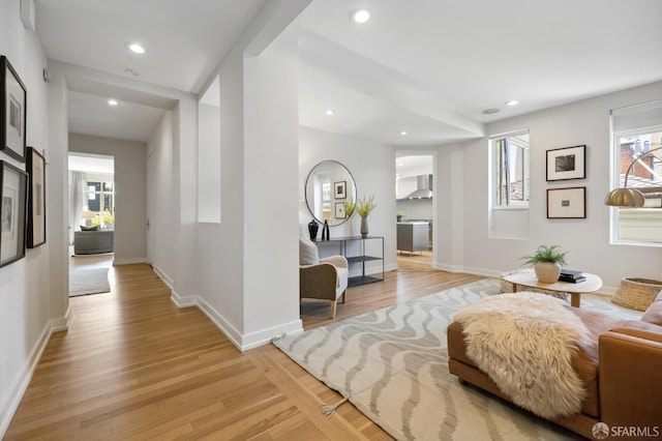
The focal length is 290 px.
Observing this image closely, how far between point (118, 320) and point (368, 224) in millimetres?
3859

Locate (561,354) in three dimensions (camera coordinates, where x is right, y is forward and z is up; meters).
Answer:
(1.07, 1.35, -0.62)

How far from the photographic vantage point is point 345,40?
107 inches

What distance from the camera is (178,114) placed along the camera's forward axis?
11.4ft

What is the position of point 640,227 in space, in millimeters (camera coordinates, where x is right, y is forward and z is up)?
(3996, 3762, -87)

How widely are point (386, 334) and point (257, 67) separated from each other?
252 centimetres

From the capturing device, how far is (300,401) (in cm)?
169

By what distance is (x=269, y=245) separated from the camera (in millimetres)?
2457

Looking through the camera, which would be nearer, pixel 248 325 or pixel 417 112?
pixel 248 325

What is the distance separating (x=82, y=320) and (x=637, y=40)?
19.9ft

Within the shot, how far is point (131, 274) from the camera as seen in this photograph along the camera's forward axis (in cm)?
526

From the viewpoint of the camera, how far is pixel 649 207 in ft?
12.2

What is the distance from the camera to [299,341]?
244 centimetres

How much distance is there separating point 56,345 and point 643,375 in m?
3.74

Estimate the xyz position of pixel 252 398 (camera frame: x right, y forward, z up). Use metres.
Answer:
(-0.46, 1.72, -1.05)

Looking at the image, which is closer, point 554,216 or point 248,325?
point 248,325

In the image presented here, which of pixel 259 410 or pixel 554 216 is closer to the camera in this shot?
pixel 259 410

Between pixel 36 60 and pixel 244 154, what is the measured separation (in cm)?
182

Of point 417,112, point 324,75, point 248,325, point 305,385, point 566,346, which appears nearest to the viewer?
point 566,346

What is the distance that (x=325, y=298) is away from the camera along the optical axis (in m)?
3.02

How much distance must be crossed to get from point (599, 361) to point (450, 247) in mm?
4478

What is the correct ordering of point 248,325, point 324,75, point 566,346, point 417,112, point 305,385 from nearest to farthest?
point 566,346
point 305,385
point 248,325
point 324,75
point 417,112

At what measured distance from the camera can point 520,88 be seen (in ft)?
12.2
